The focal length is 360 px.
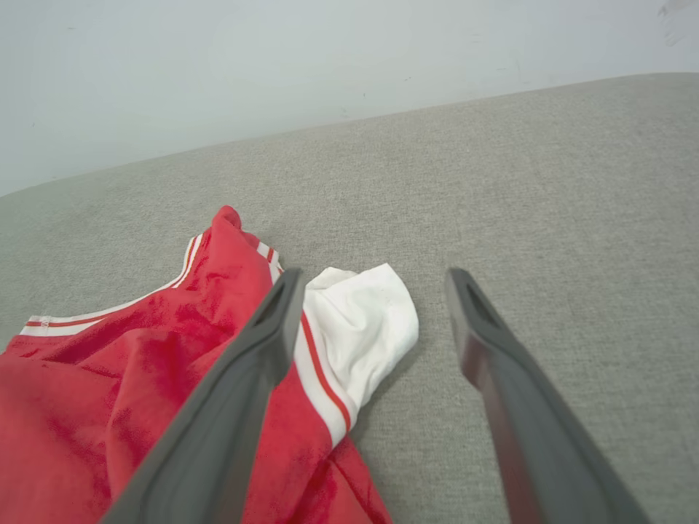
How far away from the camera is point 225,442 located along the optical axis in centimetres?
6.4

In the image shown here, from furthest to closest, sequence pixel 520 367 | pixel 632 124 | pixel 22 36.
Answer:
1. pixel 22 36
2. pixel 632 124
3. pixel 520 367

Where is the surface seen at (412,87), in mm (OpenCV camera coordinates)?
(96, -265, 532)

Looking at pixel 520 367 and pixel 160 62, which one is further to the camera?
pixel 160 62

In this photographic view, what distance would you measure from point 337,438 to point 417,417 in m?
0.042

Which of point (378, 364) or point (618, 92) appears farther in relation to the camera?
point (618, 92)

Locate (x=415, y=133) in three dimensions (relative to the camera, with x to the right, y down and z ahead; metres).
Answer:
(0.066, -0.129, 0.352)

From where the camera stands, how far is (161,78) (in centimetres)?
56.6

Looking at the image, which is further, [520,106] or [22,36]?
[22,36]

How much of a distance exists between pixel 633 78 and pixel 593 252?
29.2 centimetres

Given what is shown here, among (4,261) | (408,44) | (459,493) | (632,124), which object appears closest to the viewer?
(459,493)

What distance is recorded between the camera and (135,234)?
0.336 meters

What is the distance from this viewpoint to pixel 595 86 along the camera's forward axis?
1.136 feet

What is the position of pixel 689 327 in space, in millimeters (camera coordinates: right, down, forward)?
(169, 33, 162)

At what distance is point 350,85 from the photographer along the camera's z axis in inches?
21.27

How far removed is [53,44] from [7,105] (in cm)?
18.3

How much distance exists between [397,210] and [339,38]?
0.364m

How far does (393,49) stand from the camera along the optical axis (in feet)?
1.633

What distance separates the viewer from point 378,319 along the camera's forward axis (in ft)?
0.598

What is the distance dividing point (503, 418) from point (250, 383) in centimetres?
5.1

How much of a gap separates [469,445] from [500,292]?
0.277 ft

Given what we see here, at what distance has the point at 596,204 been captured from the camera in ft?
0.742

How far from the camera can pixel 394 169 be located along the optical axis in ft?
1.009
